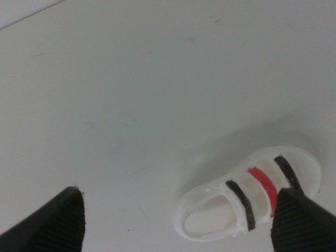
Distance of pixel [27, 21] from the lens?
[a] 36 cm [b] 22 cm

[a]

For this image, determine the depth of the shoe at pixel [252, 196].
[a] 40 cm [b] 16 cm [c] 25 cm

[c]

Distance from camera to pixel [67, 157] minus distance to pixel [63, 236]: what is it?
[a] 45 cm [b] 13 cm [c] 82 cm [d] 24 cm

[d]

I'd like the distance from the camera to pixel [191, 138].
[a] 31 cm [b] 18 cm [c] 99 cm [d] 56 cm

[a]

When you look at this photo, can you tell me which of the two, pixel [207, 215] or pixel [75, 24], is positioned farther away from the camera that took it?
[a] pixel [75, 24] [b] pixel [207, 215]

[a]

What's the range from the camera to pixel [177, 211]?
[a] 31 cm [b] 19 cm

[a]

